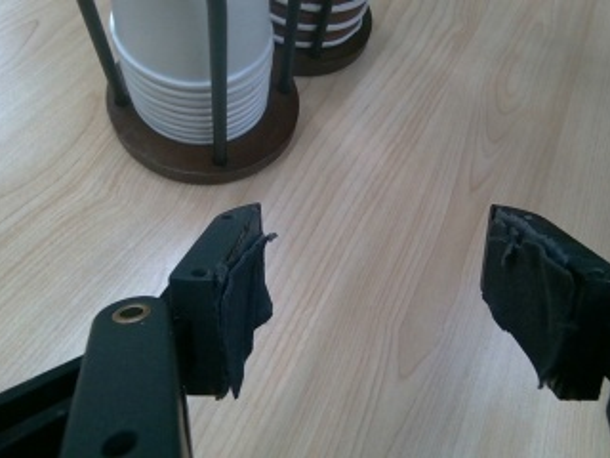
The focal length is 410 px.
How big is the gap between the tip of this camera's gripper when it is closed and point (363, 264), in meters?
0.114

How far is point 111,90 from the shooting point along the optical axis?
223 millimetres

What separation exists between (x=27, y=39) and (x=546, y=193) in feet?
1.105

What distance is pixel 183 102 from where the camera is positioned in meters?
0.195

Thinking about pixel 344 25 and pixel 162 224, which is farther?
pixel 344 25

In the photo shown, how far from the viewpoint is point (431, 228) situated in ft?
0.786

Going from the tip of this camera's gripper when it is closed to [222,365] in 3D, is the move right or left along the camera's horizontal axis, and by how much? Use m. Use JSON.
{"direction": "left", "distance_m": 0.032}

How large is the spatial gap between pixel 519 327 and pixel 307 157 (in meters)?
0.176

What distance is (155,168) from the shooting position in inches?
8.84

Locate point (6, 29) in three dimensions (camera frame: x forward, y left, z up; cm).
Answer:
(25.4, 17.6, 11.8)

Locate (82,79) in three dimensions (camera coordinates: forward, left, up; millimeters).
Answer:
(247, 129, 87)

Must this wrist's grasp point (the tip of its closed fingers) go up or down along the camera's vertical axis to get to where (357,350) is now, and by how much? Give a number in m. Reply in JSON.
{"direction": "down", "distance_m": 0.054}

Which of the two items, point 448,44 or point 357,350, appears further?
point 448,44

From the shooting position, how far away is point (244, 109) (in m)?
0.215

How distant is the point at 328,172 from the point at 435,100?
10.4 cm

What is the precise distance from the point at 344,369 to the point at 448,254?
0.090 meters

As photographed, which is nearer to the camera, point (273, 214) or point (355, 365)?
point (355, 365)

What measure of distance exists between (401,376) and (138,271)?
0.138 meters

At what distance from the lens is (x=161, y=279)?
205 mm

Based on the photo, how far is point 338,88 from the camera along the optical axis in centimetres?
27.4

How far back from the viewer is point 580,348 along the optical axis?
0.240 ft

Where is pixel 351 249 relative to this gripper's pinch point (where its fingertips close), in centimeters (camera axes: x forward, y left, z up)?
(11.5, -0.8, -0.5)

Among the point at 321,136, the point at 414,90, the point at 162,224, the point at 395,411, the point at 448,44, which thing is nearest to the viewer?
the point at 395,411

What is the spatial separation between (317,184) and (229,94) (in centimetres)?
7.1

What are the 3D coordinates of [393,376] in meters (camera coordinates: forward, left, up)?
(0.201, -0.044, -0.073)

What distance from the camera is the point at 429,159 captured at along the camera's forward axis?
10.29 inches

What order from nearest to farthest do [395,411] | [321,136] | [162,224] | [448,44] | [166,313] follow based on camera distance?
[166,313] < [395,411] < [162,224] < [321,136] < [448,44]
